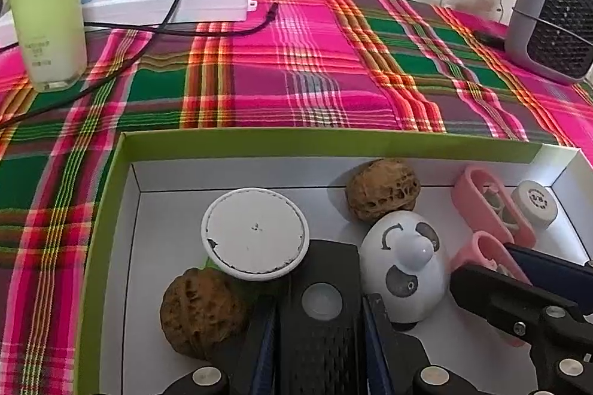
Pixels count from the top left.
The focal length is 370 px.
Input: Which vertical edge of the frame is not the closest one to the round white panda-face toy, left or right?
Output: left
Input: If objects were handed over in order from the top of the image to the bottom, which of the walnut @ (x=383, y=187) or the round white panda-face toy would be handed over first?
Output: the walnut
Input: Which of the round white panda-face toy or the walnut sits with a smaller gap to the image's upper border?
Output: the walnut
